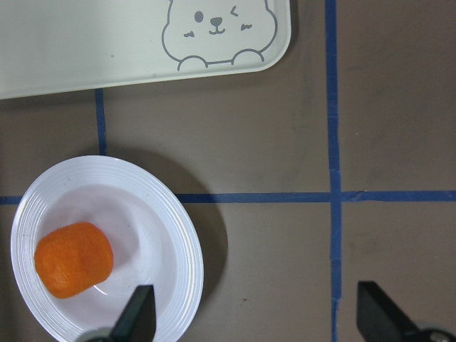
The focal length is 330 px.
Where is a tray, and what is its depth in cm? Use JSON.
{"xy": [62, 45], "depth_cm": 35.8}
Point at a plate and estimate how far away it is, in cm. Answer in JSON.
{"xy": [107, 192], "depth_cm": 34.8}
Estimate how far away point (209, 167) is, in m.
0.343
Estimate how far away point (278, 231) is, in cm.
33.6
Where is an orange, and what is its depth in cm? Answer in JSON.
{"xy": [73, 256], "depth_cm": 31.8}
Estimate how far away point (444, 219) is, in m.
0.303
